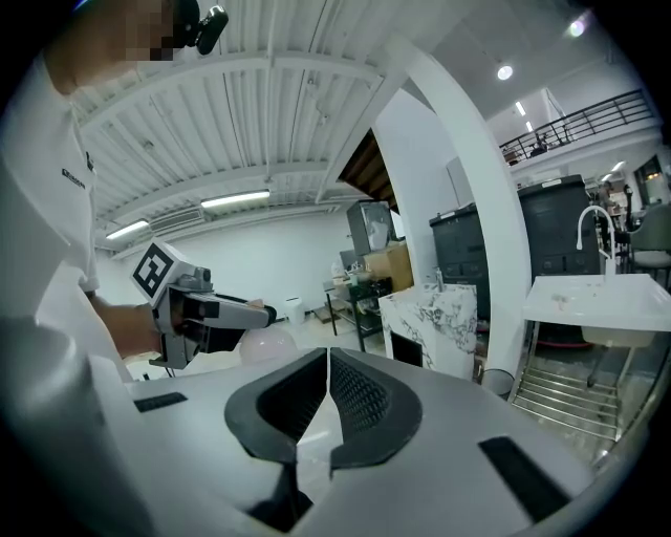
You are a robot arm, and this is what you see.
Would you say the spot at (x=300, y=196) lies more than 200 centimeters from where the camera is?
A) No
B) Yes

B)

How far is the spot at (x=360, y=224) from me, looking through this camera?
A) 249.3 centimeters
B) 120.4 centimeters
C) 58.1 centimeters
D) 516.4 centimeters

A)

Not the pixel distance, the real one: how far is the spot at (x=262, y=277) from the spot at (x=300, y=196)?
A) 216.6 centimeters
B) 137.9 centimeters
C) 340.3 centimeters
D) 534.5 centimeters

A)

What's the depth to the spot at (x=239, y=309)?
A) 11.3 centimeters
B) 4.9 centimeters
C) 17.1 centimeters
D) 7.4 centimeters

C)

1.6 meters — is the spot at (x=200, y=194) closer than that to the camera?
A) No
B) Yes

A)

